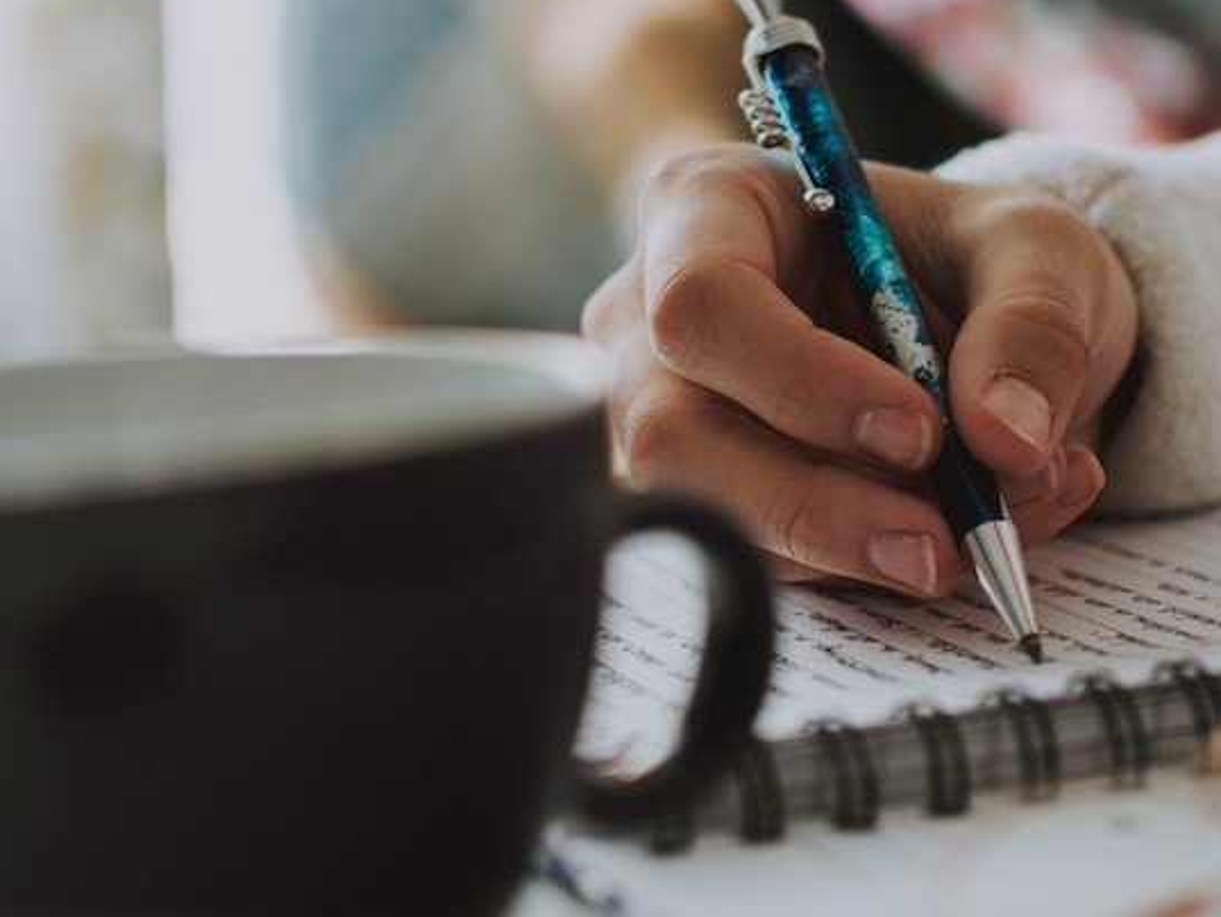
I'm wondering how far the pen at (x=870, y=259) is from the mug handle at (x=718, y=663). A rough figure will do. Answer in a sentence.

The direct distance between the mug handle at (x=718, y=663) and the pen at (x=870, y=259) works out to 0.13 m.

